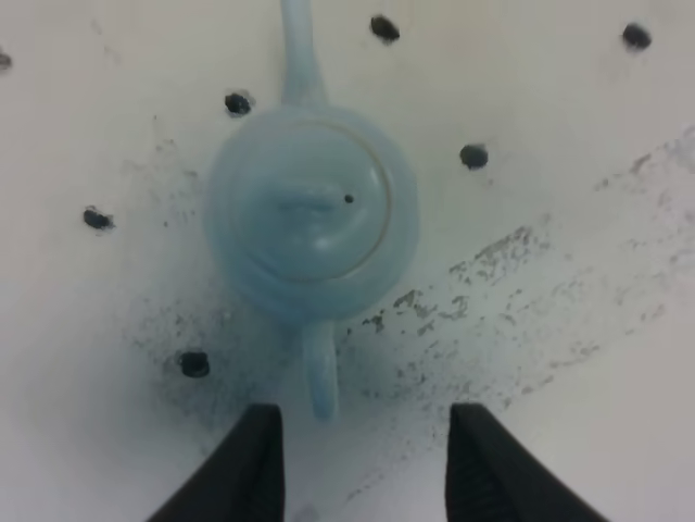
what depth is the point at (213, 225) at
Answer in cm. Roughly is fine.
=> 24
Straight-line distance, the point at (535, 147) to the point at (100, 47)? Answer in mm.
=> 170
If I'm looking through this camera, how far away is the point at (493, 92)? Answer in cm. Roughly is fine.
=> 26
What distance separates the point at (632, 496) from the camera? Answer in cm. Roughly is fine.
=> 25
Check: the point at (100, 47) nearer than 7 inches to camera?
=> Nope.
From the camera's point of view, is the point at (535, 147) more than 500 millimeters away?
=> Nope.
